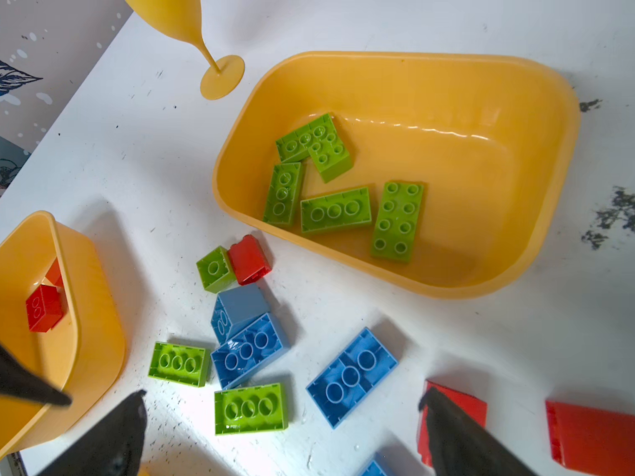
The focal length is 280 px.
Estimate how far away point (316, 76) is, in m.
0.275
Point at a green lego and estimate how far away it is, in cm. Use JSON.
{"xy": [250, 409], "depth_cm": 23.9}
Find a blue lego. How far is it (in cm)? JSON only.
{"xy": [242, 304], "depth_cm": 24.9}
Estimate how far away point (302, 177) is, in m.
0.288
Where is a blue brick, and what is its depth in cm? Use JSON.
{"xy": [364, 363], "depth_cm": 20.6}
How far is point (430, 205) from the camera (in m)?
0.239
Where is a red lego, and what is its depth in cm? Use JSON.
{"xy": [603, 443], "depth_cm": 15.3}
